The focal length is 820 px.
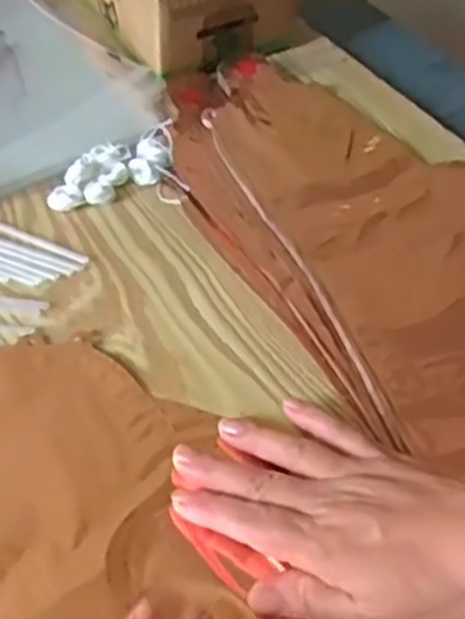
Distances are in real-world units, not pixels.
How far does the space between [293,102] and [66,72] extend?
0.600 ft

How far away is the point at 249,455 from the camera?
1.346ft

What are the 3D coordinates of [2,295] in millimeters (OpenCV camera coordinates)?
(-139, -8, 495)

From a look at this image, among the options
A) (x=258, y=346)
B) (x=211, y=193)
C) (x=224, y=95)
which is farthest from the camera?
(x=224, y=95)

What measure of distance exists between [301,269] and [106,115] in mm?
212

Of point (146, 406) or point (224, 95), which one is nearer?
point (146, 406)

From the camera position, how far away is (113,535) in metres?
0.39

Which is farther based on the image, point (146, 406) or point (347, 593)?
point (146, 406)

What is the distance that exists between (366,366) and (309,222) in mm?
119

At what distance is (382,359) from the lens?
1.521 ft

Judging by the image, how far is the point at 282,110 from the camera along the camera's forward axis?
0.61 metres

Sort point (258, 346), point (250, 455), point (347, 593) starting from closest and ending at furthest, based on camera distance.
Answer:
point (347, 593) < point (250, 455) < point (258, 346)

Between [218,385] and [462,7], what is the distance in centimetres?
110.1

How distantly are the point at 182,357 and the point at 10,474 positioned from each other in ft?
0.38

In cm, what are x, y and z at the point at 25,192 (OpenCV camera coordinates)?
(-14.1, -8.0, 56.5)

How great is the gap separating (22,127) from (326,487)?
383mm

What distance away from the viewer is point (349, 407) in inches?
17.38

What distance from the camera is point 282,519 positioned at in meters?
0.37

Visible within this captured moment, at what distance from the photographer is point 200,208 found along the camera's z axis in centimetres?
55.2

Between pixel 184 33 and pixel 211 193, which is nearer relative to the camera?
pixel 211 193

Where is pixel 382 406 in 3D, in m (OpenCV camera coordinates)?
(0.081, 0.052, 0.441)

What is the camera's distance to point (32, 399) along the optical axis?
441mm

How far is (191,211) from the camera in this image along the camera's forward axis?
551 millimetres
